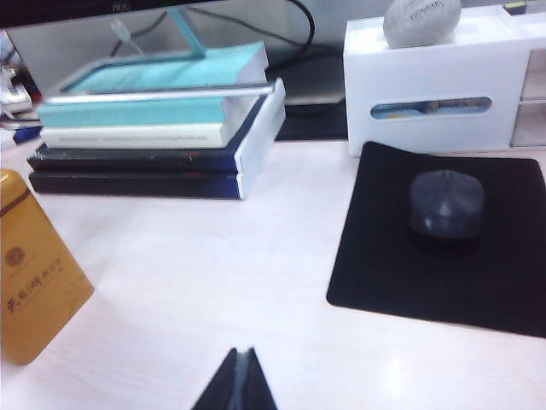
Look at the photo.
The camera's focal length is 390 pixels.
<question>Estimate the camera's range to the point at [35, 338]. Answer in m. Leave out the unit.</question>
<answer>0.307</answer>
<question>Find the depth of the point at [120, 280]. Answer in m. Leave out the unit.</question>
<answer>0.365</answer>
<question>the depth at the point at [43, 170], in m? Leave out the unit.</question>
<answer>0.501</answer>
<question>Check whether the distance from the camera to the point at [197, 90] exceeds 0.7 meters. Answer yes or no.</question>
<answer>no</answer>
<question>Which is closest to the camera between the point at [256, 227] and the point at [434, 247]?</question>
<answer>point at [434, 247]</answer>
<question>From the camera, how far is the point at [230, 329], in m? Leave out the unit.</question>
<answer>0.303</answer>
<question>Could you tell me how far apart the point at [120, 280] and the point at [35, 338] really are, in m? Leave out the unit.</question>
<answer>0.081</answer>
